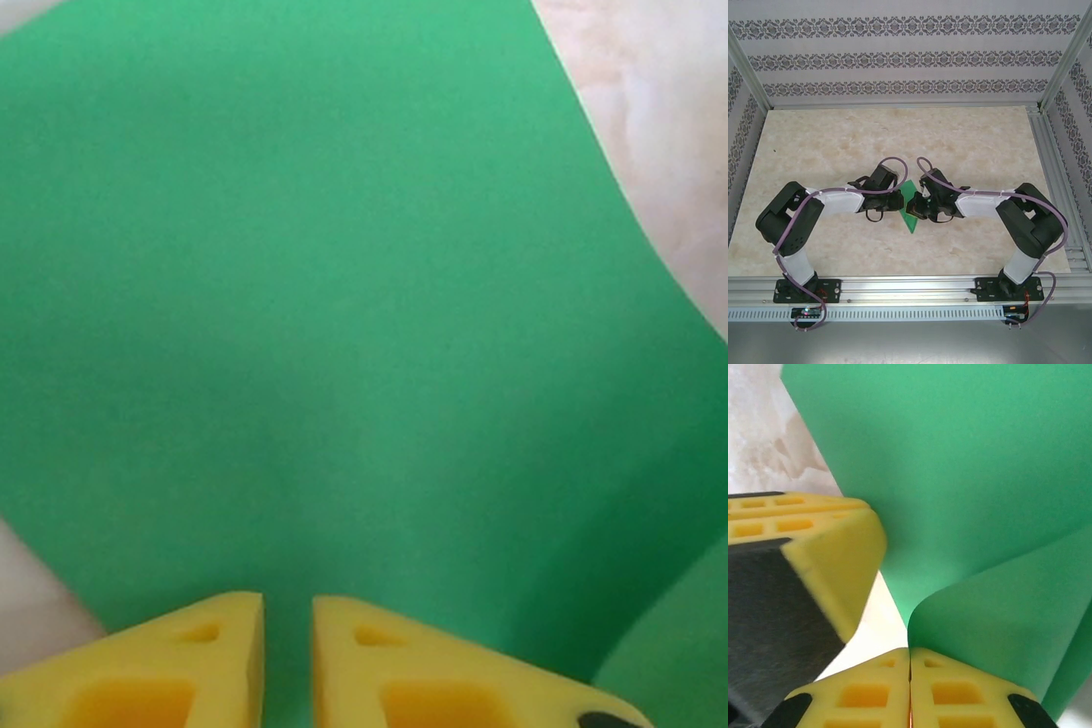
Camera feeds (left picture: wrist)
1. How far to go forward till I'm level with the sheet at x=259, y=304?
0.015 m
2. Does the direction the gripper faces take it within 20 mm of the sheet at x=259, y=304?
no
